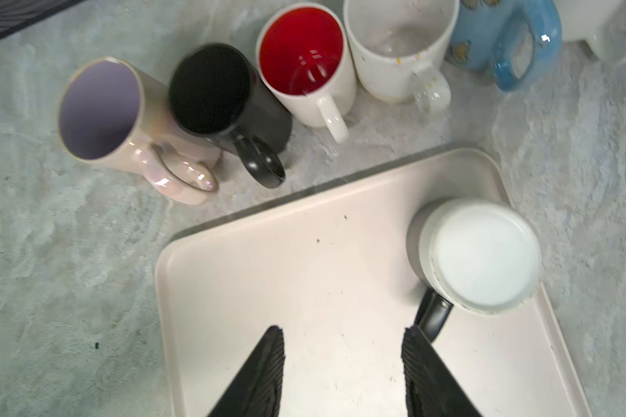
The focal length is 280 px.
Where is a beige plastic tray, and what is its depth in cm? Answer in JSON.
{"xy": [306, 266], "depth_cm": 29.6}
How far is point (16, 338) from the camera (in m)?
0.349
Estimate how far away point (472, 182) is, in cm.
27.9
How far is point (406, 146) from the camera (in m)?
0.299
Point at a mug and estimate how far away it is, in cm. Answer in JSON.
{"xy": [131, 138], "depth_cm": 22.3}
